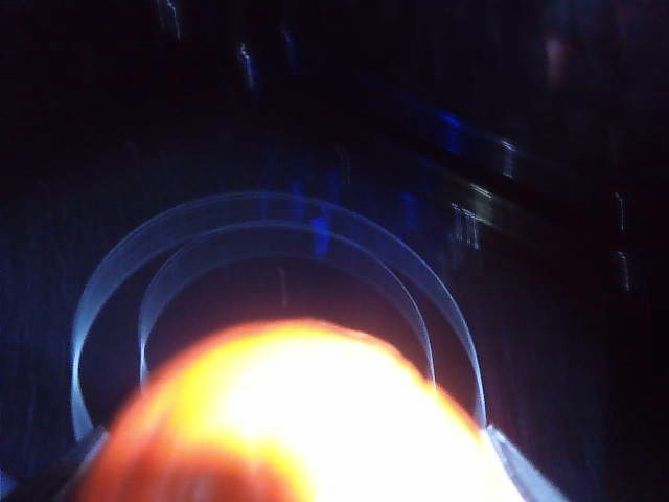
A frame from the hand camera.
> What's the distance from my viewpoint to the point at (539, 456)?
Depth: 18.1 cm.
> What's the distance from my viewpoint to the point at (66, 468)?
Depth: 8.4 cm.
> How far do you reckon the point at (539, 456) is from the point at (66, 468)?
The distance is about 16.2 cm.
